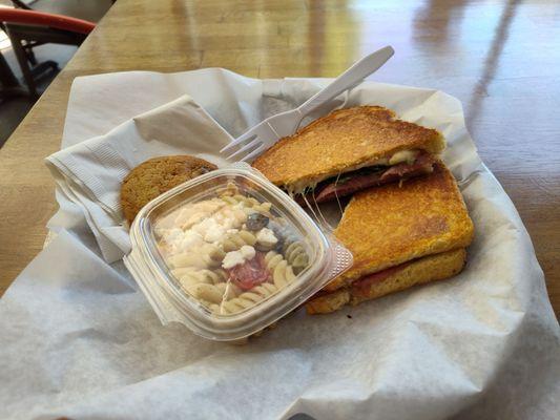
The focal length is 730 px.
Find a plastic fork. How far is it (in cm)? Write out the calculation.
Position in the image: (296, 116)
Edges: (227, 158), (393, 50)
Size in pixels = sqrt((393 - 227)^2 + (158 - 50)^2) = 198 px
Real size ≈ 14.4 cm
Distance from the camera = focal length * real size / size in pixels = 730 * 14.4 / 198 = 53.1 cm
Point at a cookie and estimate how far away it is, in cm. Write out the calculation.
Position in the image: (158, 180)
Edges: (121, 200), (202, 159)
Size in pixels = sqrt((202 - 121)^2 + (200 - 159)^2) = 91 px
Real size ≈ 6.1 cm
Distance from the camera = focal length * real size / size in pixels = 730 * 6.1 / 91 = 48.9 cm
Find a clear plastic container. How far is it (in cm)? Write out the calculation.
Position in the image: (229, 253)
Edges: (130, 253), (351, 257)
Size in pixels = sqrt((351 - 130)^2 + (257 - 253)^2) = 221 px
Real size ≈ 12.8 cm
Distance from the camera = focal length * real size / size in pixels = 730 * 12.8 / 221 = 42.3 cm
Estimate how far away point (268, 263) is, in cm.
41.7
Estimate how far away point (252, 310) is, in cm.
40.1
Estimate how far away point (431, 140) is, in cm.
47.4
